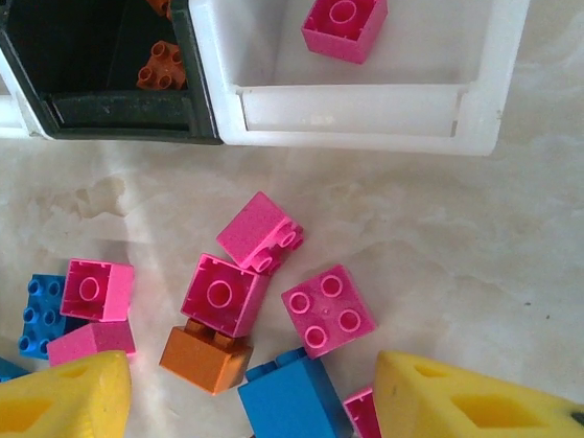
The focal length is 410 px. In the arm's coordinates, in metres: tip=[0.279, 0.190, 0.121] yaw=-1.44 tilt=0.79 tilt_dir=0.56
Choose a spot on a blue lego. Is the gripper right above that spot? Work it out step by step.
Blue lego: pixel (295, 410)
Going straight down, the gripper lands at: (334, 348)
Error right in the picture ≈ -0.015 m
Error up in the picture ≈ -0.024 m
Picture right, in the arm's axes = (cos(yaw), sin(yaw)) = (cos(-1.44), sin(-1.44)) = (0.130, -0.991)
Picture up, in the arm's axes = (-sin(yaw), cos(yaw)) = (0.991, 0.130)
Move = error right × picture right + error up × picture up = -0.015 × (0.130, -0.991) + (-0.024) × (0.991, 0.130) = (-0.026, 0.012) m
Target = tip + move = (0.279, 0.190) + (-0.026, 0.012) = (0.253, 0.202) m
Distance to move = √((-0.026)² + 0.012²) = 0.029 m
Lined up (within 0.02 m)? 0.029 ≥ 0.02, so no
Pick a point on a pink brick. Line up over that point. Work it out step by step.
Pink brick: pixel (257, 238)
Going straight down, the gripper lands at: (334, 348)
Error right in the picture ≈ -0.029 m
Error up in the picture ≈ 0.047 m
Picture right, in the arm's axes = (cos(yaw), sin(yaw)) = (cos(-1.44), sin(-1.44)) = (0.130, -0.991)
Picture up, in the arm's axes = (-sin(yaw), cos(yaw)) = (0.991, 0.130)
Move = error right × picture right + error up × picture up = -0.029 × (0.130, -0.991) + 0.047 × (0.991, 0.130) = (0.043, 0.035) m
Target = tip + move = (0.279, 0.190) + (0.043, 0.035) = (0.322, 0.225) m
Distance to move = √(0.043² + 0.035²) = 0.055 m
Lined up before moving (within 0.02 m)? 0.055 ≥ 0.02, so no
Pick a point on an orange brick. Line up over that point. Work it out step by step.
Orange brick: pixel (209, 359)
Going straight down, the gripper lands at: (334, 348)
Error right in the picture ≈ -0.053 m
Error up in the picture ≈ -0.005 m
Picture right, in the arm's axes = (cos(yaw), sin(yaw)) = (cos(-1.44), sin(-1.44)) = (0.130, -0.991)
Picture up, in the arm's axes = (-sin(yaw), cos(yaw)) = (0.991, 0.130)
Move = error right × picture right + error up × picture up = -0.053 × (0.130, -0.991) + (-0.005) × (0.991, 0.130) = (-0.012, 0.052) m
Target = tip + move = (0.279, 0.190) + (-0.012, 0.052) = (0.267, 0.242) m
Distance to move = √((-0.012)² + 0.052²) = 0.053 m
Lined up before moving (within 0.02 m)? 0.053 ≥ 0.02, so no
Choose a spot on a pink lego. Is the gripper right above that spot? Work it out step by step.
Pink lego: pixel (346, 18)
Going straight down, the gripper lands at: (334, 348)
Error right in the picture ≈ 0.016 m
Error up in the picture ≈ 0.159 m
Picture right, in the arm's axes = (cos(yaw), sin(yaw)) = (cos(-1.44), sin(-1.44)) = (0.130, -0.991)
Picture up, in the arm's axes = (-sin(yaw), cos(yaw)) = (0.991, 0.130)
Move = error right × picture right + error up × picture up = 0.016 × (0.130, -0.991) + 0.159 × (0.991, 0.130) = (0.160, 0.005) m
Target = tip + move = (0.279, 0.190) + (0.160, 0.005) = (0.439, 0.195) m
Distance to move = √(0.160² + 0.005²) = 0.160 m
Lined up (within 0.02 m)? 0.160 ≥ 0.02, so no
